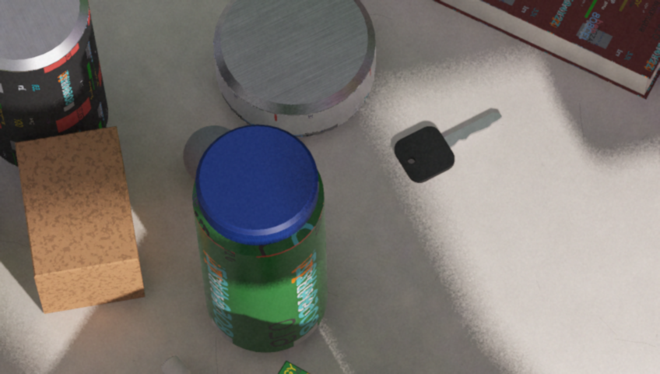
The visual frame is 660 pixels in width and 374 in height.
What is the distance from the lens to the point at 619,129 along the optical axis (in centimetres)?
146.3

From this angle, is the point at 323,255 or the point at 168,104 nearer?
the point at 323,255

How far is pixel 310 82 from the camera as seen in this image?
1.438 metres

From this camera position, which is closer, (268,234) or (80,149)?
(268,234)

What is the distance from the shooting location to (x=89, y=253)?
1383 millimetres

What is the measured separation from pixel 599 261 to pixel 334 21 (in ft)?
0.612

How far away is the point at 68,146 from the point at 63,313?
0.283 ft

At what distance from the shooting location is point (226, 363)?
1410 mm

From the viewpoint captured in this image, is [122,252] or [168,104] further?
[168,104]

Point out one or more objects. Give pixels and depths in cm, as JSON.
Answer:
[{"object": "key", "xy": [435, 149], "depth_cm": 145.6}, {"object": "box", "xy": [79, 220], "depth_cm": 139.1}]

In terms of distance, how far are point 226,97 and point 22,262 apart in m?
0.138

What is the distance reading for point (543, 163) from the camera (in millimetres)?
1455

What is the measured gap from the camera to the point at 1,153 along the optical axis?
1450 millimetres

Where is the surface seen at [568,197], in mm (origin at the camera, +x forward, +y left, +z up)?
(1447, -124, -5)

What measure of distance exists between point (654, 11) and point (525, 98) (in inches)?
3.23

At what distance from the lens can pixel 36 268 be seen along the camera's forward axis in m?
1.380

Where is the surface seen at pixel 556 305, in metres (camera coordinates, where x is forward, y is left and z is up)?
(1.421, -0.116, -0.060)

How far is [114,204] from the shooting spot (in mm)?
1395
